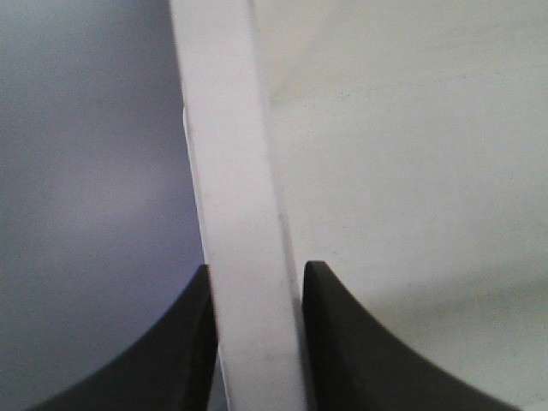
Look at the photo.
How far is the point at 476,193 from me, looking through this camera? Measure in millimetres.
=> 317
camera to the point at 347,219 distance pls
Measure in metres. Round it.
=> 0.30
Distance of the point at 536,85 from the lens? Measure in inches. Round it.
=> 13
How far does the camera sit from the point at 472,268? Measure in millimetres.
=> 307
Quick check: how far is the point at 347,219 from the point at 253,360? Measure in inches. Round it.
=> 9
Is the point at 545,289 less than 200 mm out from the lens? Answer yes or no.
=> no
